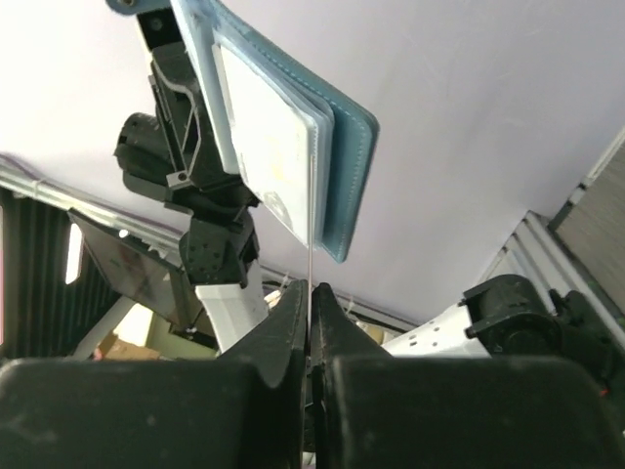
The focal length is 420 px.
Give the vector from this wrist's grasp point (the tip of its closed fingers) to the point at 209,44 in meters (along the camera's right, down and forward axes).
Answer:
(-0.038, -0.092, 0.012)

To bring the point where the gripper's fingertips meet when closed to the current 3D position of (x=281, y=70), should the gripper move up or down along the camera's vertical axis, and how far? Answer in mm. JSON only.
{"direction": "up", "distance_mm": 71}

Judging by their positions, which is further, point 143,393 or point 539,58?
point 539,58

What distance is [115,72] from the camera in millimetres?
667

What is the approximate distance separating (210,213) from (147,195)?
58mm

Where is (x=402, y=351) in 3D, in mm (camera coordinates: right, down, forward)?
(97, 125, 450)

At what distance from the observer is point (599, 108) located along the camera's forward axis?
60.7 centimetres

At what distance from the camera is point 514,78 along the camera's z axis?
0.603 m

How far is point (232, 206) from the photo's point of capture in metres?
0.392

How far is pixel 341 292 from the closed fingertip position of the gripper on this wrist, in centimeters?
68.3

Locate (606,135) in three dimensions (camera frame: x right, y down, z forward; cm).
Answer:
(44.1, -14.8, 62.3)

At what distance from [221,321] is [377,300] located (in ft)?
1.499

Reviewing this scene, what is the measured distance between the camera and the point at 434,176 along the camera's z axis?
69.0cm

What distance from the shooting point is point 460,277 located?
776 millimetres

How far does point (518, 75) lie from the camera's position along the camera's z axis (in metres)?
0.601

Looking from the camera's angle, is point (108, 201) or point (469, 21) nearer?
point (469, 21)

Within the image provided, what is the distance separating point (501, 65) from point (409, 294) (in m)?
0.421

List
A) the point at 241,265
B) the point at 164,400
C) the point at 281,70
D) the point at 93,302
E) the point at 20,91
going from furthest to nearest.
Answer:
the point at 93,302
the point at 20,91
the point at 241,265
the point at 281,70
the point at 164,400

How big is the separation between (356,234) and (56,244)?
11.176 ft

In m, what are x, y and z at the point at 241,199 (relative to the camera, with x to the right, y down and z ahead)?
(-0.064, -0.031, 0.386)

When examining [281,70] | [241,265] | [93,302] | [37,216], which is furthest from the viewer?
[93,302]

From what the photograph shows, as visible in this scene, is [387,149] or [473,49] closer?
[473,49]

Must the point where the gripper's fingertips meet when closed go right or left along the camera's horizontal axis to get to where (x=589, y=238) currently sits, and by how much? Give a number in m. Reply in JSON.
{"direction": "right", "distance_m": 0.353}

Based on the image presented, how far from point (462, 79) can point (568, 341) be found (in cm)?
39.1

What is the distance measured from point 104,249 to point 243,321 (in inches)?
16.52

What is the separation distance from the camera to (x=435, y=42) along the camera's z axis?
59.4 cm

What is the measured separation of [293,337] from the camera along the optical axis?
0.304 ft
